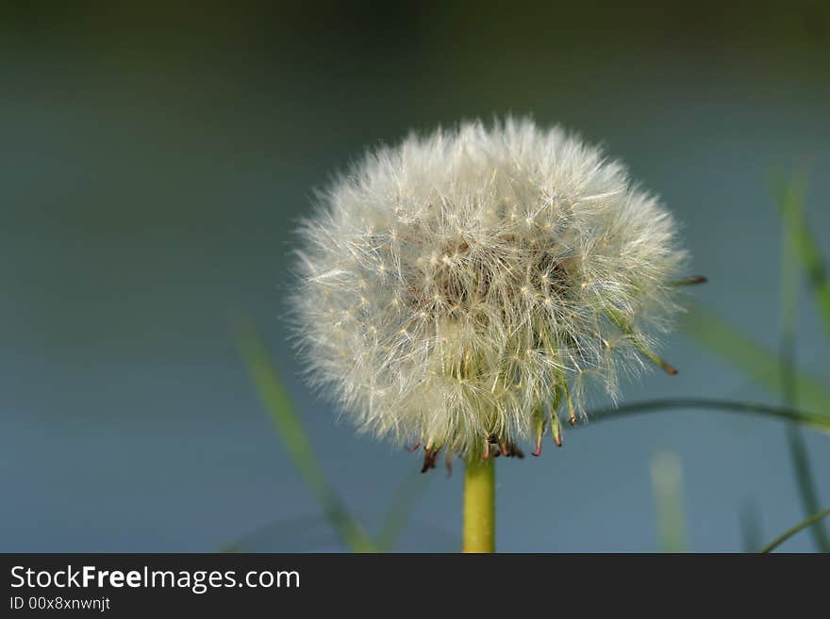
the blurred green grass blade located at x=296, y=438 z-depth: 18 cm
the blurred green grass blade located at x=296, y=438 / the dandelion seed located at x=483, y=286 distance: 4 cm
the dandelion seed distance from lens: 16 cm
